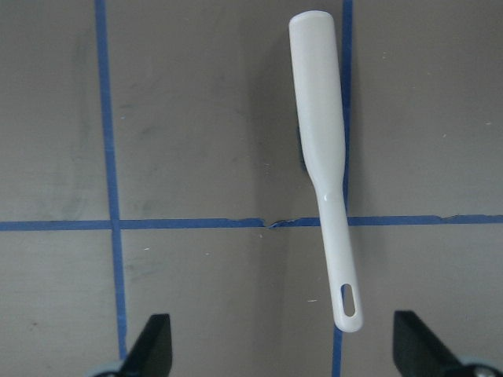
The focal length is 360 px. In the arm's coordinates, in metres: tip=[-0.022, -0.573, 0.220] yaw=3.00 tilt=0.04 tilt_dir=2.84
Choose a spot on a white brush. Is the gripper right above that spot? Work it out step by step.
White brush: pixel (317, 80)
Going straight down, the gripper lands at: (256, 222)
Error right in the image ≈ 0.052 m
Error up in the image ≈ 0.135 m
Image right, in the arm's axes = (cos(yaw), sin(yaw)) = (cos(3.00), sin(3.00)) = (-0.990, 0.141)
Image up, in the arm's axes = (-sin(yaw), cos(yaw)) = (-0.141, -0.990)
Move = error right × image right + error up × image up = 0.052 × (-0.990, 0.141) + 0.135 × (-0.141, -0.990) = (-0.071, -0.126) m
Target = tip + move = (-0.022, -0.573) + (-0.071, -0.126) = (-0.093, -0.699) m
Distance to move = √((-0.071)² + (-0.126)²) = 0.145 m
Lined up (within 0.02 m)? 0.145 ≥ 0.02, so no
